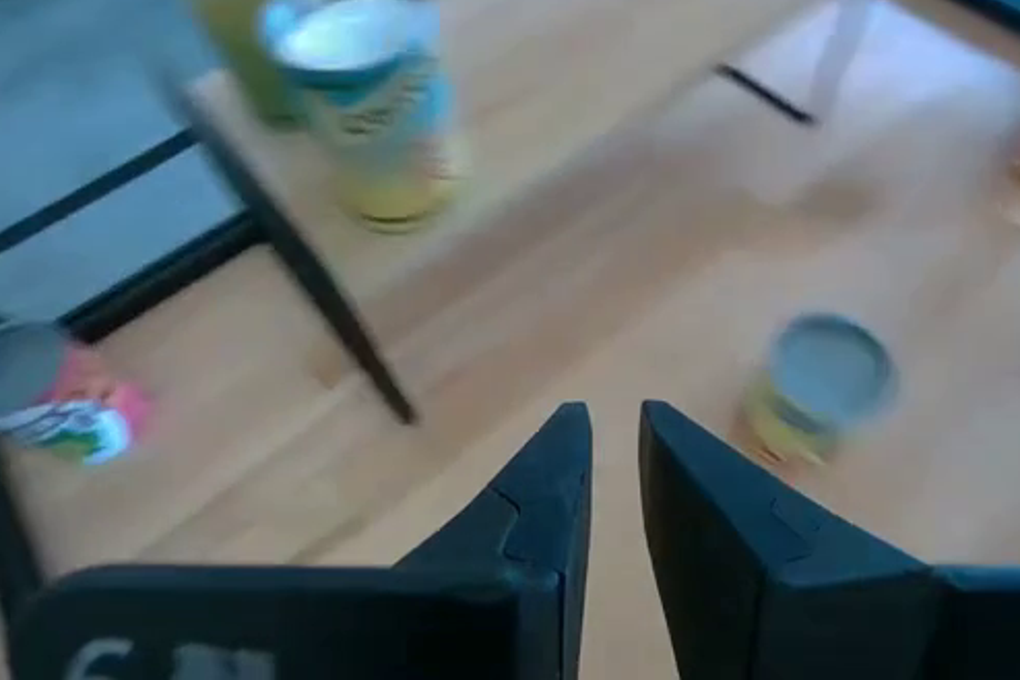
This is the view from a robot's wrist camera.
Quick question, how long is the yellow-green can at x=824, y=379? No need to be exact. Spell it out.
Eight centimetres

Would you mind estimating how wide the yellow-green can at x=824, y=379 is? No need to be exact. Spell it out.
Six centimetres

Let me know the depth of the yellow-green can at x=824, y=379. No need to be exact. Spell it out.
Thirty-five centimetres

